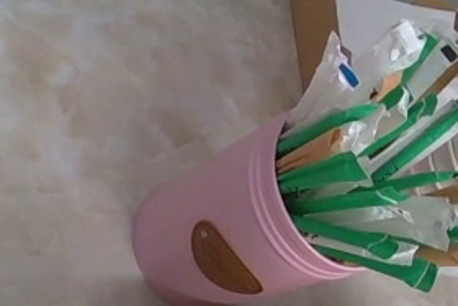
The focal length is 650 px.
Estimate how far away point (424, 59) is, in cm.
31.7
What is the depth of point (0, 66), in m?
0.45
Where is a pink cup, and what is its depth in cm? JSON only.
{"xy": [226, 198], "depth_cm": 37.6}
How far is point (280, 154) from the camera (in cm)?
35.1
